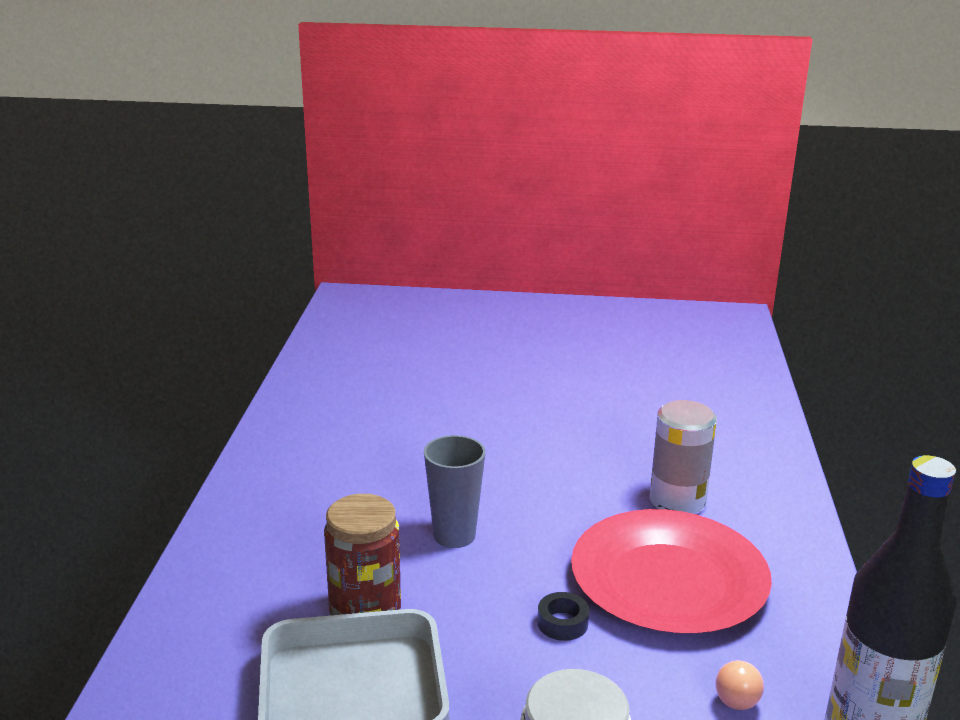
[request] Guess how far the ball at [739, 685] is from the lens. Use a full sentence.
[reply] The distance from the camera to the ball at [739, 685] is 97 centimetres.
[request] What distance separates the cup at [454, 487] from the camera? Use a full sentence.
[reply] The range from the camera to the cup at [454, 487] is 115 centimetres.
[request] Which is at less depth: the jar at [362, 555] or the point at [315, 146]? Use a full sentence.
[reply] Of the jar at [362, 555] and the point at [315, 146], the camera is closer to the jar at [362, 555].
